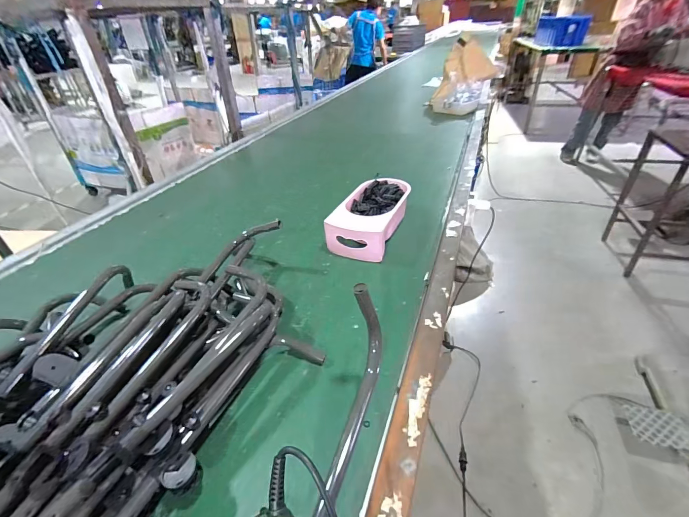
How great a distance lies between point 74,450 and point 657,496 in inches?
64.21

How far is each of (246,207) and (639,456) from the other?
1658 millimetres

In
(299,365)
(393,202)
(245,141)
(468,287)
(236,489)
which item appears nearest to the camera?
(236,489)

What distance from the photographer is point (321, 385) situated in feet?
1.777

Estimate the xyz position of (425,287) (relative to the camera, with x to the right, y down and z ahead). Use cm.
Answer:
(17.1, 6.1, 70.5)

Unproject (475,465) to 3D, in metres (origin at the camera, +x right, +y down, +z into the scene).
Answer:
(0.475, 0.749, 1.208)

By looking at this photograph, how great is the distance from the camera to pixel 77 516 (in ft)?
1.203

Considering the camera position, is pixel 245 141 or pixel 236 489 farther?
pixel 245 141

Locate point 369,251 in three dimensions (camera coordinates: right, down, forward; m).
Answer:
(0.057, -0.017, 0.770)

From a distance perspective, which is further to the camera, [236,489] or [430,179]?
[430,179]

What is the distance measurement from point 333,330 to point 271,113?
199.7cm

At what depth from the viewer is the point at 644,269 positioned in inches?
80.45

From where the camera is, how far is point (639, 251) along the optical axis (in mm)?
1934

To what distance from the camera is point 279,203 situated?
3.681ft

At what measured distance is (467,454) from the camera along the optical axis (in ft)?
4.049

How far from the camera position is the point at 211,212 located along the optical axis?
1065 millimetres

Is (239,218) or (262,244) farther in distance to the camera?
(239,218)

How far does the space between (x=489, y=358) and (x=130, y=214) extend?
1.567 metres

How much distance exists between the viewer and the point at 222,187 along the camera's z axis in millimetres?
1218

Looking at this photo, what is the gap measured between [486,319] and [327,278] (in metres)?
1.323

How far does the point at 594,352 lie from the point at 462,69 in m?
1.702

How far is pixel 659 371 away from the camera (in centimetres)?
142.3

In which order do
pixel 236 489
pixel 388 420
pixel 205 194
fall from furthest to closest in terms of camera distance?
pixel 205 194, pixel 388 420, pixel 236 489
